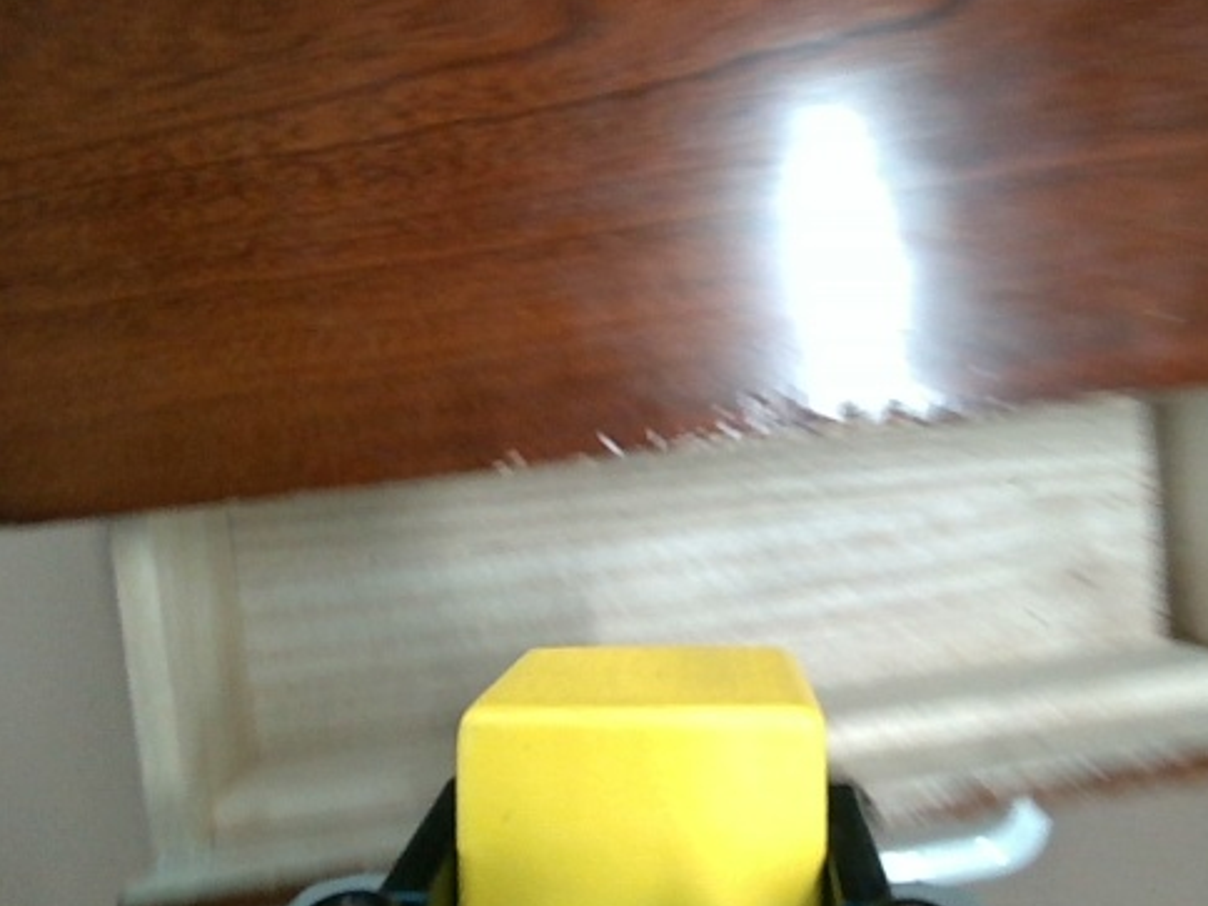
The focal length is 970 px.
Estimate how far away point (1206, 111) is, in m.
0.215
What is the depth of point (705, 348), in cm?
20.7
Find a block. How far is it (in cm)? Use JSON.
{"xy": [642, 789], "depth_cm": 12.9}
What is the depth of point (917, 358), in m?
0.211
